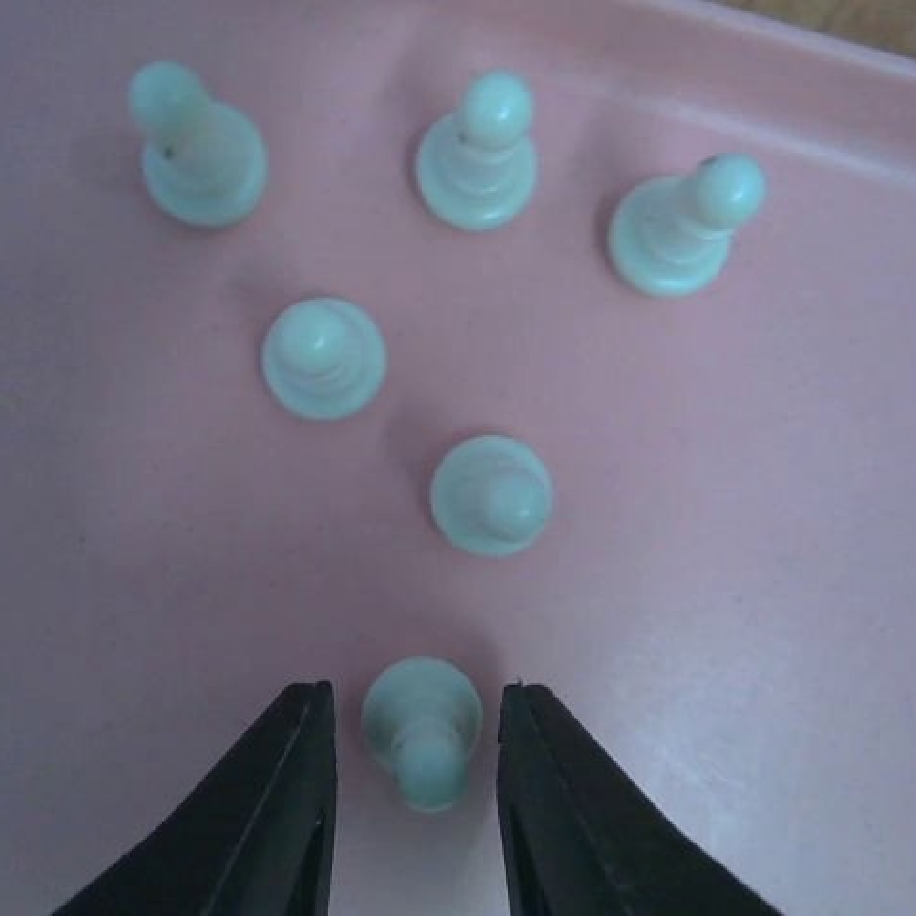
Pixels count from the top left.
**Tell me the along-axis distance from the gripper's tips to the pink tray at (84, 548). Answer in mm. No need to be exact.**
13 millimeters

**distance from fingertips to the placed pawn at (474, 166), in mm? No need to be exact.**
71 millimeters

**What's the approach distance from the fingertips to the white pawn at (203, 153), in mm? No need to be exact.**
21 millimeters

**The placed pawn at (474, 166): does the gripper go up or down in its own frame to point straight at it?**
Up

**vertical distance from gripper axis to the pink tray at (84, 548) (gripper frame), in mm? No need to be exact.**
Up: 19 millimeters

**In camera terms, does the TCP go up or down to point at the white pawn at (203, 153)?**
Up

